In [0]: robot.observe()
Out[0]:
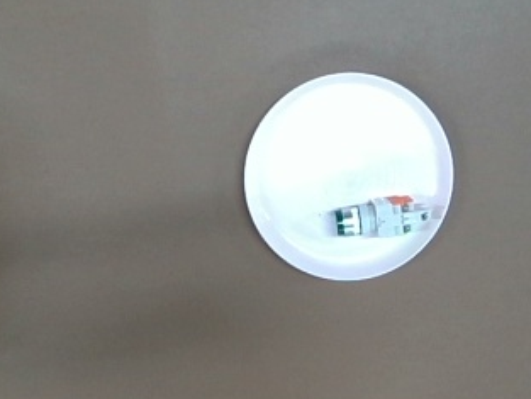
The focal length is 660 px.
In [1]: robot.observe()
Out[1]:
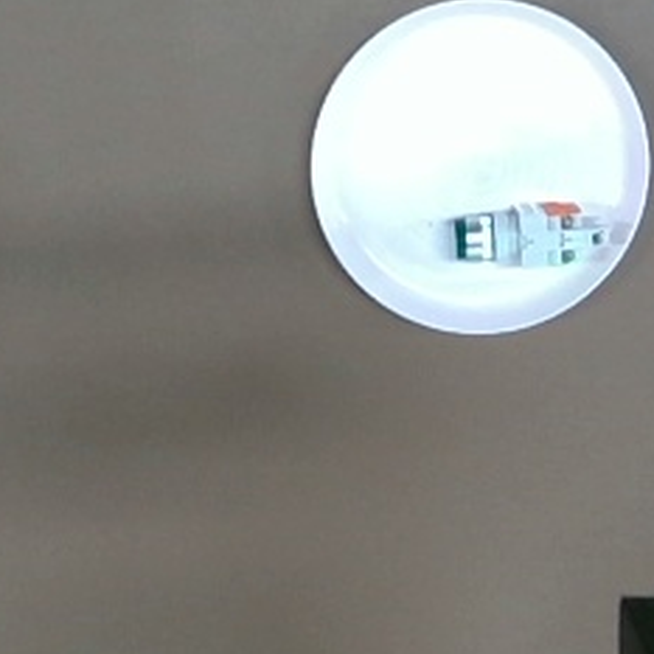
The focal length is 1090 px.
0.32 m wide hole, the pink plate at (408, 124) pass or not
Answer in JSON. {"estimate": true}
